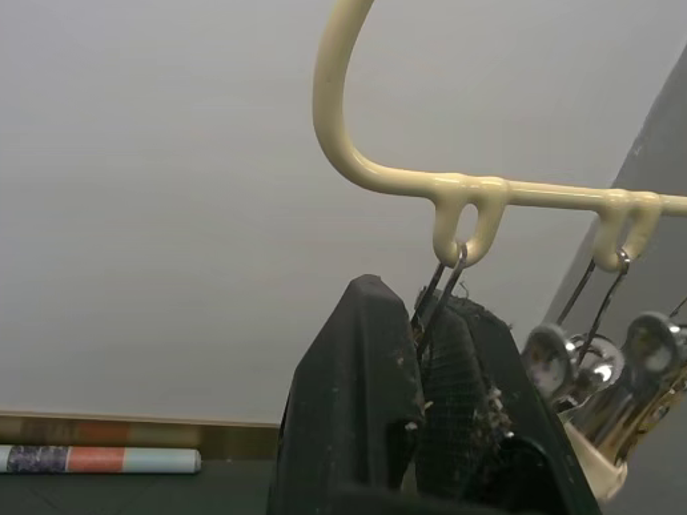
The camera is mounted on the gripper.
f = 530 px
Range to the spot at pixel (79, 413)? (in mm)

It's about 879 millimeters away.

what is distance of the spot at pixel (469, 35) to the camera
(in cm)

Roughly 70.8 centimeters.

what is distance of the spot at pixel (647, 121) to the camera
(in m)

I'd say 0.811 meters.

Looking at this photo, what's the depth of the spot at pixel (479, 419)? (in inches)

Somewhere near 2.6 inches.

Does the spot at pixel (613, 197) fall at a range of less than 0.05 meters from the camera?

no

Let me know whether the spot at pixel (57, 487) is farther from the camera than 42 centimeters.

yes

